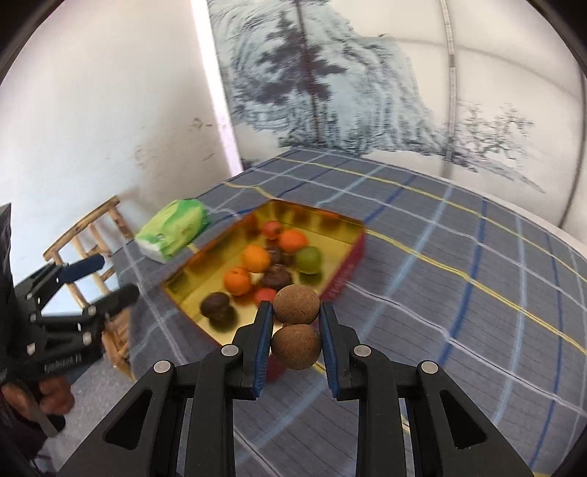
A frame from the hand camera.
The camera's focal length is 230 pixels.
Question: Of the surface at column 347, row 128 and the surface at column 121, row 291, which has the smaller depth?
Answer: Closer: the surface at column 121, row 291

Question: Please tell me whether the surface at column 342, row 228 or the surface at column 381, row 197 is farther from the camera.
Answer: I'd go with the surface at column 381, row 197.

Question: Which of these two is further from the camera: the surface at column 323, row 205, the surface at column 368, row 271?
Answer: Looks like the surface at column 323, row 205.

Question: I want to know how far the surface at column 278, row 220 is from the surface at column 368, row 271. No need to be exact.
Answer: Looks like 18 cm.

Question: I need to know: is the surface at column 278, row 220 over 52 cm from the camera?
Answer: no

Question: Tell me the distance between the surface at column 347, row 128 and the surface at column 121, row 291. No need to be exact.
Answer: Roughly 82 cm.

